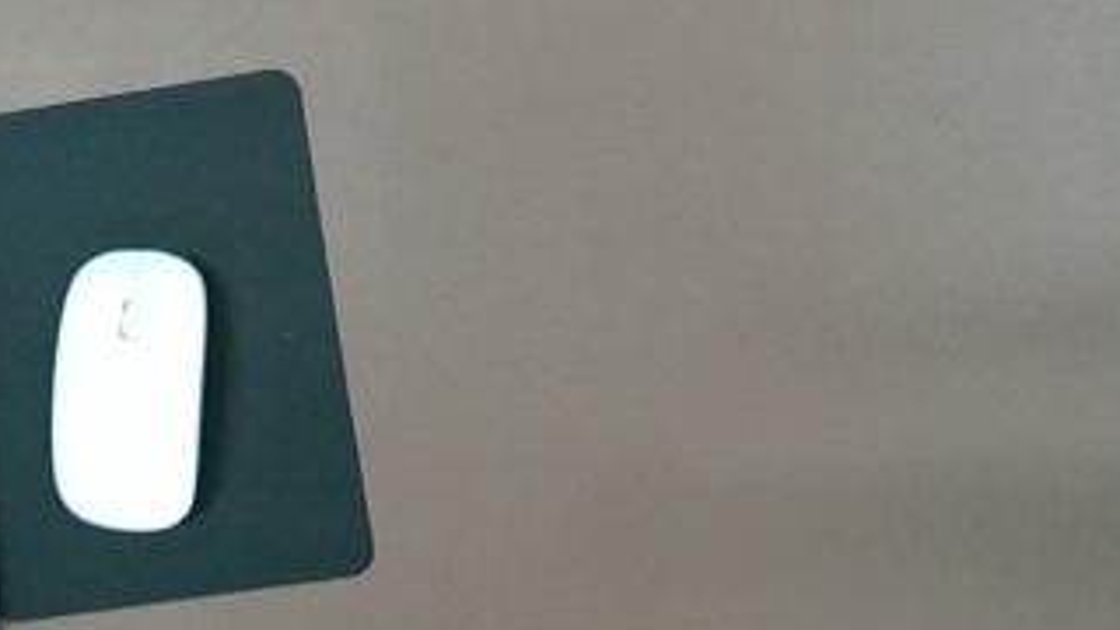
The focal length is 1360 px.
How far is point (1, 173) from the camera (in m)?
0.553
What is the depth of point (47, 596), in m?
0.563
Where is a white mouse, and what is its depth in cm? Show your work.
Position in the image: (131, 320)
Opposite edges: (120, 530), (134, 250)
Span in pixels = sqrt((134 - 120)^2 + (530 - 250)^2) = 280 px
Real span: about 11.3 cm
Distance = focal length * real span / span in pixels = 1360 * 11.3 / 280 = 54.9 cm
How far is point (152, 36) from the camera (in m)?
0.549
